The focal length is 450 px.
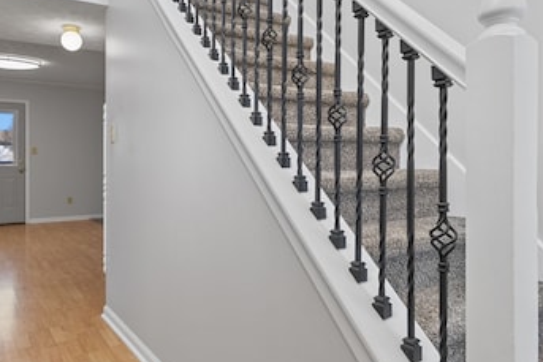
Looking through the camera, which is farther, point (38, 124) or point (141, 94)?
point (38, 124)

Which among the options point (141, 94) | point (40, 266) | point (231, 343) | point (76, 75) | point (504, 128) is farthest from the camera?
point (76, 75)

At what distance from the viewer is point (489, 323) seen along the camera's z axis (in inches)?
35.7

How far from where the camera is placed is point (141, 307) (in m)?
2.48

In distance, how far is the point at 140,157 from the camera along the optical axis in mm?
2470

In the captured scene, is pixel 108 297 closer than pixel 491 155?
No

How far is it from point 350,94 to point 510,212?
63.1 inches

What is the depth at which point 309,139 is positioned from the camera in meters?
1.81

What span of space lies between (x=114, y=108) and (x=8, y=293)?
74.9 inches

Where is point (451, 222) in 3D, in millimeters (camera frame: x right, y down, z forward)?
(777, 174, 1972)

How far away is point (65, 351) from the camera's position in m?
2.56

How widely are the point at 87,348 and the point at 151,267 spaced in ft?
2.37

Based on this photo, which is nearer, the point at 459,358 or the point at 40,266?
the point at 459,358

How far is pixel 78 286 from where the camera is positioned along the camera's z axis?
3.83 metres

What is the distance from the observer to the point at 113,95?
9.53 feet

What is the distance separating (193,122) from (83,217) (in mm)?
6627

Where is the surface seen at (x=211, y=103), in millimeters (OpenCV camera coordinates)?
(-235, -304, 1749)

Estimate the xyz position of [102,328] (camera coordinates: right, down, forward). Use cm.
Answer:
(-109, 94, 292)

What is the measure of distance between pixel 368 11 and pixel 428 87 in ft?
3.57

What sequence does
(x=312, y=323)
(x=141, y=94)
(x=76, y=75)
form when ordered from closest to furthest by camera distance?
(x=312, y=323)
(x=141, y=94)
(x=76, y=75)

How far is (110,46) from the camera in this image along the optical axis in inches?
120

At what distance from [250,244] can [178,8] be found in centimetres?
123

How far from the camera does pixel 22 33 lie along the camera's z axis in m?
3.75
